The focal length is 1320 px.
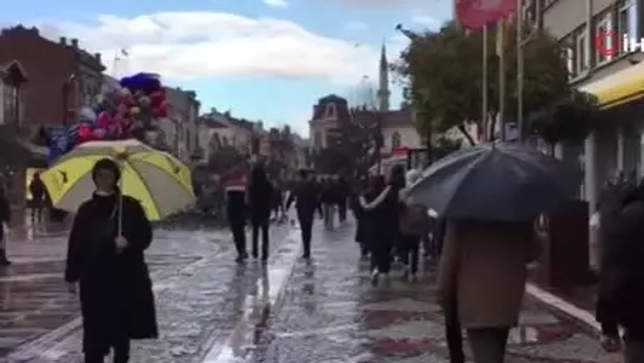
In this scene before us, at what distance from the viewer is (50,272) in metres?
21.3

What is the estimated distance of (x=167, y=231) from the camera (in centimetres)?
3926

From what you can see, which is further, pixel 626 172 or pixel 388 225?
pixel 626 172

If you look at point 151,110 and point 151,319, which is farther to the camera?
point 151,110

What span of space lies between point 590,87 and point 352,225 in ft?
37.7

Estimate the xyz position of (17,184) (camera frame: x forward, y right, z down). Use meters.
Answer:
(62.19, -14.37, 0.13)

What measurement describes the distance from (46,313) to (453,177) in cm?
800

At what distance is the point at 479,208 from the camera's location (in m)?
7.81

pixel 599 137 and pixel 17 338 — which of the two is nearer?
pixel 17 338

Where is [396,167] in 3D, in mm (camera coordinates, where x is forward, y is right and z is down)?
(20280, 1149, -219)

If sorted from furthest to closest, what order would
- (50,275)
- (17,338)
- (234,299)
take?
(50,275), (234,299), (17,338)

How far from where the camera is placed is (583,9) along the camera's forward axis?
3760cm

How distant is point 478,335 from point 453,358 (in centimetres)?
213

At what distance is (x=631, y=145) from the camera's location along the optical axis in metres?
31.9

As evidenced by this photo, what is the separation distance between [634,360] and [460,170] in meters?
2.17

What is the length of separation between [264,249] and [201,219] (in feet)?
69.9

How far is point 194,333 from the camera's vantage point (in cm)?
1295

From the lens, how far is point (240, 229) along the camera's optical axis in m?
23.5

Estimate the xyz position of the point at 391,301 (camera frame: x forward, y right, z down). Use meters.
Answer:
(16.22, 0.85, 1.47)

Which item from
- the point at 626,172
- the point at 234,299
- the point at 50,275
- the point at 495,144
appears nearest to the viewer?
the point at 495,144

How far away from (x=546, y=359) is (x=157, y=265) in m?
12.8

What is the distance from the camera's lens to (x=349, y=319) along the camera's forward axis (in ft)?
46.3

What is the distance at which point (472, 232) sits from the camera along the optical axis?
8089mm
